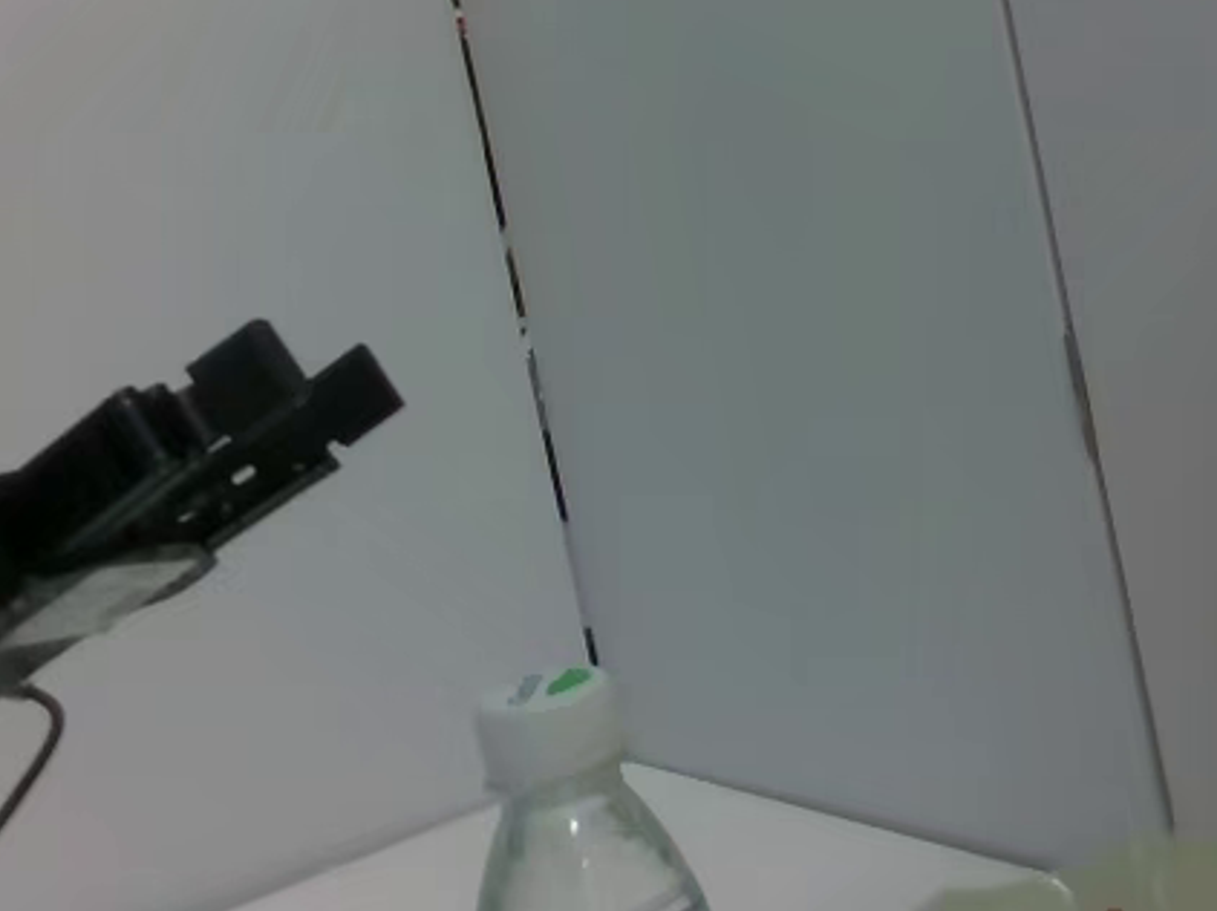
Q1. What is the depth value of the bottle cap @ column 549, row 713? Answer in a sentence.
A1. The bottle cap @ column 549, row 713 sits about 38.6 cm away.

Q2. How wide does the bottle cap @ column 549, row 713 measure? Tell me briefly.
A2. 3.1 cm, roughly.

